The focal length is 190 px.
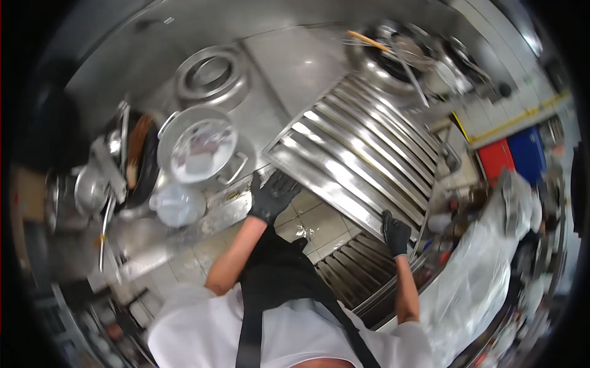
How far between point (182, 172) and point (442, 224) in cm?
179.5

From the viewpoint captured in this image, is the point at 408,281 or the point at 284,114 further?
the point at 284,114

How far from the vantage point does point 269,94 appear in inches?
30.38

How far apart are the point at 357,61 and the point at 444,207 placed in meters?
1.668

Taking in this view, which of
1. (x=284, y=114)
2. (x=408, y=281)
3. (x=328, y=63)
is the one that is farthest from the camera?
(x=328, y=63)

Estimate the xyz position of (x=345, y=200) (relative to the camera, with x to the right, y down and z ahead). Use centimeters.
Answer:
(14.4, 3.4, 57.1)

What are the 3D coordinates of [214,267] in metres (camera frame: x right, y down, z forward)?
(-0.205, 0.189, 0.398)

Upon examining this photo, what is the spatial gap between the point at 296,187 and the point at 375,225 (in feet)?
0.933

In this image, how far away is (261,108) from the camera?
0.773m

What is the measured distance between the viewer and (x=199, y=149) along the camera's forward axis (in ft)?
1.834

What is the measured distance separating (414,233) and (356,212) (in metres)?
0.263

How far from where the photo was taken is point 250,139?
0.757 metres

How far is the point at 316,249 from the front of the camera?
1518 mm

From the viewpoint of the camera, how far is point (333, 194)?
0.568 meters

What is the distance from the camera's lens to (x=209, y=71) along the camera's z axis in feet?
2.253

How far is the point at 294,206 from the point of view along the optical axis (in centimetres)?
148.5

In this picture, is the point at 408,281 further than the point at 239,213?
No

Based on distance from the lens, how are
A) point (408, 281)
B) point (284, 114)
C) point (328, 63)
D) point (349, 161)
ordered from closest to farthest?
point (408, 281), point (349, 161), point (284, 114), point (328, 63)

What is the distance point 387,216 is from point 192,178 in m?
0.646

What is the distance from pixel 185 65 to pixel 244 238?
0.835 m

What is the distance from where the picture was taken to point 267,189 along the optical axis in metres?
0.528

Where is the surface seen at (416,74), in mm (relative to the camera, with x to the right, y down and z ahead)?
(704, -691, 805)
